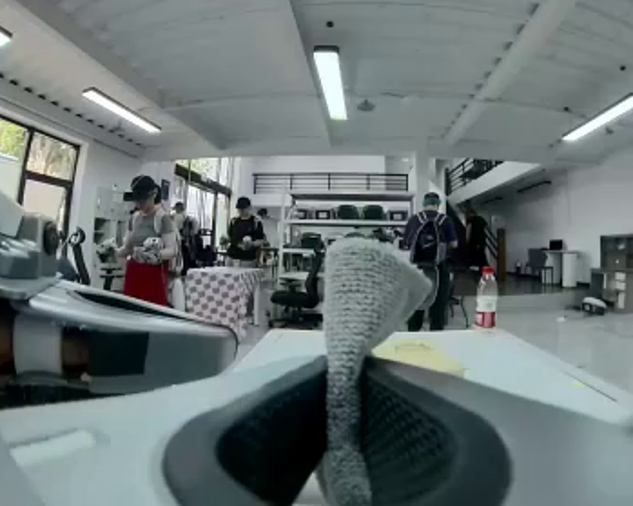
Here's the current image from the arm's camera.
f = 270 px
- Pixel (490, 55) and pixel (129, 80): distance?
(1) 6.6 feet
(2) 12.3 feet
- (2) 12.3 feet
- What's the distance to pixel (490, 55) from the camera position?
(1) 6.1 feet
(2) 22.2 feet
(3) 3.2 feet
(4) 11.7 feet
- (1) 6.1 feet
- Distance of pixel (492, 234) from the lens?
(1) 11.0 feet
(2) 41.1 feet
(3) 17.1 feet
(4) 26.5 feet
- (3) 17.1 feet
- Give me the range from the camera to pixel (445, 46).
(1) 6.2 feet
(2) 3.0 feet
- (1) 6.2 feet
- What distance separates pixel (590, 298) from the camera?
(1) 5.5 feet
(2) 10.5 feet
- (2) 10.5 feet
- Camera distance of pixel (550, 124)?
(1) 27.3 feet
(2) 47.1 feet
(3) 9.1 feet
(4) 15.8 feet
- (3) 9.1 feet
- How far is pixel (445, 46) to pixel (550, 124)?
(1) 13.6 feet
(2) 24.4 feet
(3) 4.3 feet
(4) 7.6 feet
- (4) 7.6 feet
